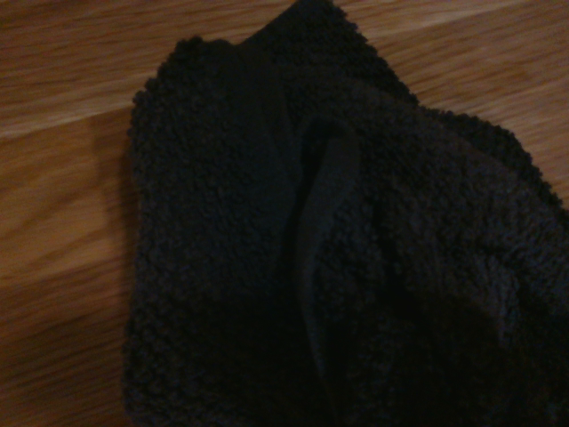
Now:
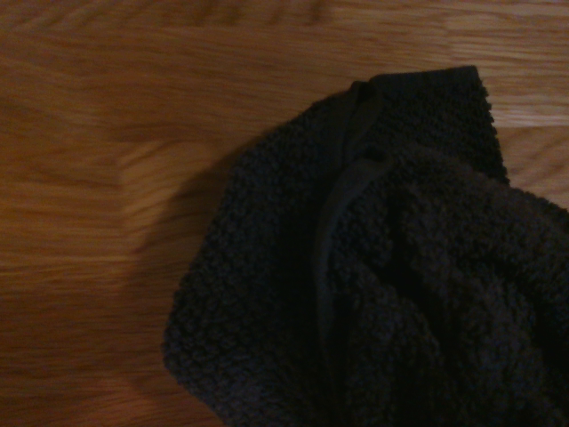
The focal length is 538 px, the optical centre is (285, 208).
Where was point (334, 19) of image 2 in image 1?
out of view
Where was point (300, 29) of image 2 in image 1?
out of view
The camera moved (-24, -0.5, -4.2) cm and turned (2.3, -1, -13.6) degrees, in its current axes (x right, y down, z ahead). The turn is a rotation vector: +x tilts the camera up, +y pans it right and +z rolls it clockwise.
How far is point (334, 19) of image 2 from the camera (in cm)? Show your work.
In image 1: out of view, so can't triangulate
Depth ≈ 22.3 cm
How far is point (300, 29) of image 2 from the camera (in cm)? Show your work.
In image 1: out of view, so can't triangulate
Depth ≈ 22.1 cm
